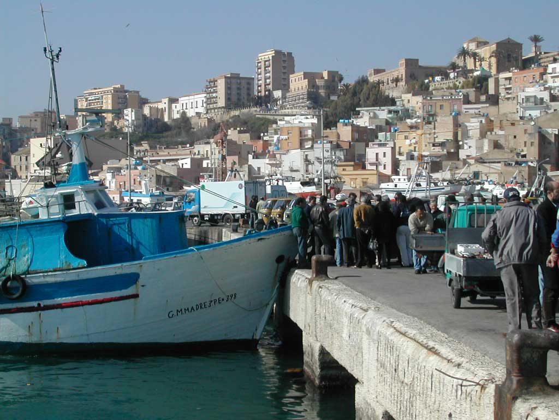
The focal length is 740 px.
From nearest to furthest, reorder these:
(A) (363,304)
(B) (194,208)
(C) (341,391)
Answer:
(A) (363,304)
(C) (341,391)
(B) (194,208)

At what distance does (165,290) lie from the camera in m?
14.1

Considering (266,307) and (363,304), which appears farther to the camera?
(266,307)

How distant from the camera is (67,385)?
40.8 feet

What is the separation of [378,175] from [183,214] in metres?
61.3

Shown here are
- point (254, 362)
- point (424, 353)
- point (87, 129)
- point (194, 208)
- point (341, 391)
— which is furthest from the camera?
point (194, 208)

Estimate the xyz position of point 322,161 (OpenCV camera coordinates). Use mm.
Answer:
(2695, -3033, 46125)

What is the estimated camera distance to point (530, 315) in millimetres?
7574

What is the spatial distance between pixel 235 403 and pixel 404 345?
185 inches

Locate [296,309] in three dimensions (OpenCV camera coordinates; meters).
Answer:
(0.30, 1.76, 13.18)

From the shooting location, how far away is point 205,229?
30.0 meters

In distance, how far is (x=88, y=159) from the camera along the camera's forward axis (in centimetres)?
1719

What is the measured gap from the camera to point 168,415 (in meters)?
10.7

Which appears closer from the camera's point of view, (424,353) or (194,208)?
(424,353)

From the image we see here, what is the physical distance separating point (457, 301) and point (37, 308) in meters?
8.27

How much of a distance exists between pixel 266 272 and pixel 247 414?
174 inches

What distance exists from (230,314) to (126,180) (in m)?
62.4

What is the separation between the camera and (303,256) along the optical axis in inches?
558

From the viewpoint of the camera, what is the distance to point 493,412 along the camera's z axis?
17.9ft

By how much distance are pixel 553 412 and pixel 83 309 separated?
1079 cm

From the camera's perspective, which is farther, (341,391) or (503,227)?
(341,391)

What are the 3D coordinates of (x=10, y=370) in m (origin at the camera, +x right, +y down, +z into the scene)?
(-4.94, 2.95, 13.66)

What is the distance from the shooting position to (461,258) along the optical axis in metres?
9.55
